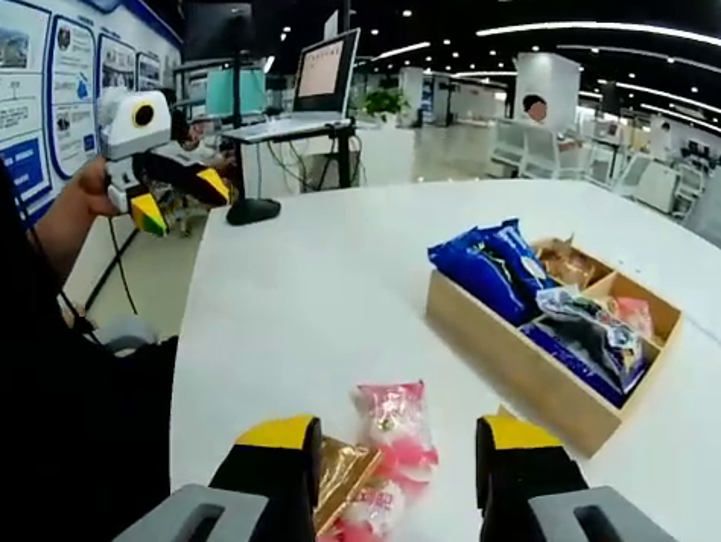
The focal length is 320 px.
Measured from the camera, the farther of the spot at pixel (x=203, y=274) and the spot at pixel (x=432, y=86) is the spot at pixel (x=432, y=86).
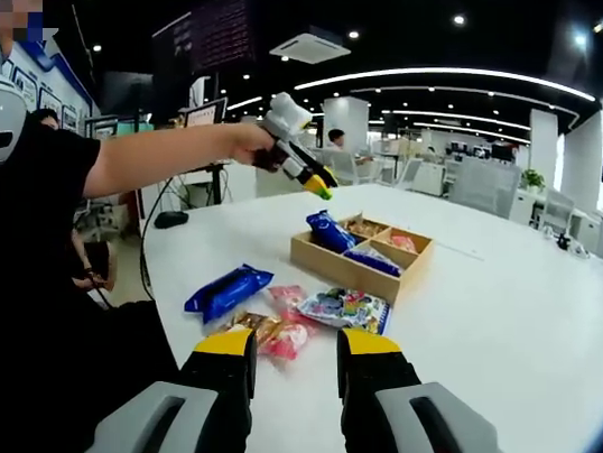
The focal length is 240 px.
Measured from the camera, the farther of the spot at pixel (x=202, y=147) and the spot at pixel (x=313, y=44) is the spot at pixel (x=313, y=44).
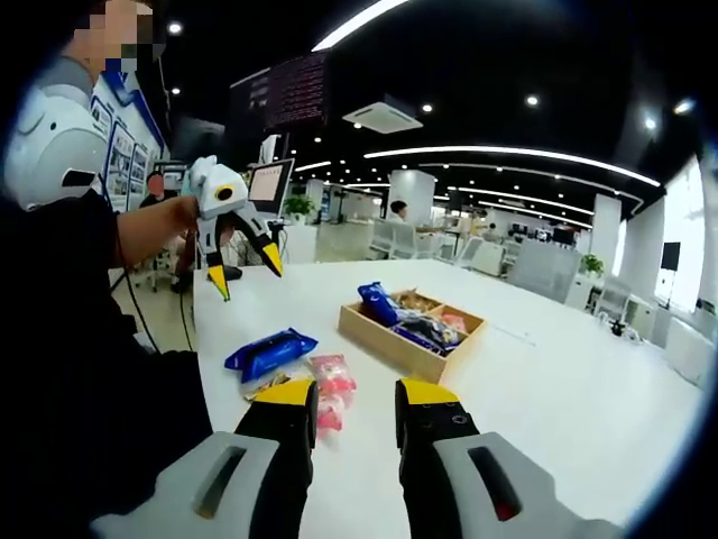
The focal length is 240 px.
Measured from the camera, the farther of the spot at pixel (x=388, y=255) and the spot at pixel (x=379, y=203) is the spot at pixel (x=379, y=203).
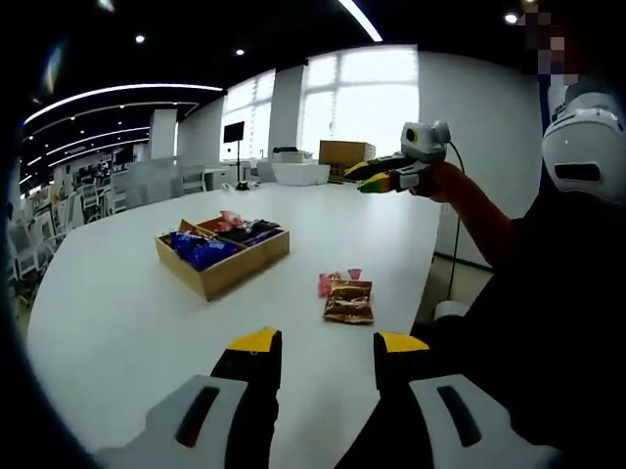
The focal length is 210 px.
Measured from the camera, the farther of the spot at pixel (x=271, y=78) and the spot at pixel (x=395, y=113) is the spot at pixel (x=271, y=78).
